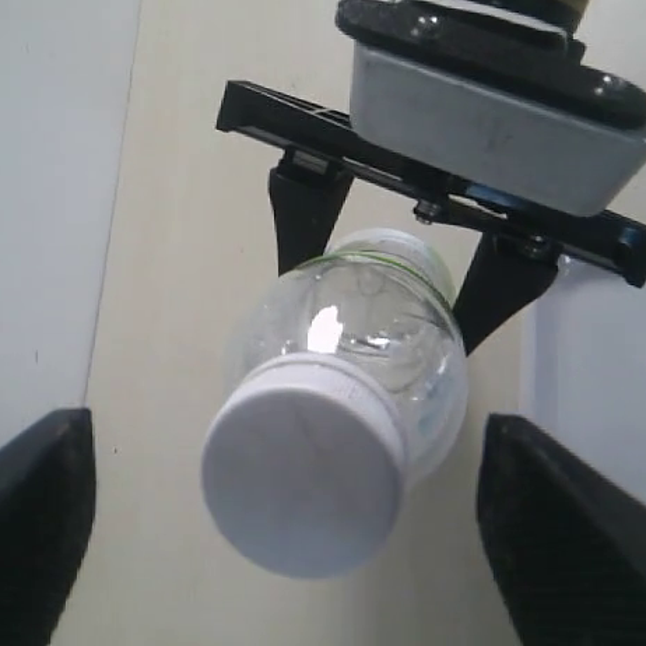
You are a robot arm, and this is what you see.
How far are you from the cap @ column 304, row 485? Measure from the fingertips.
Distance is 4 mm.

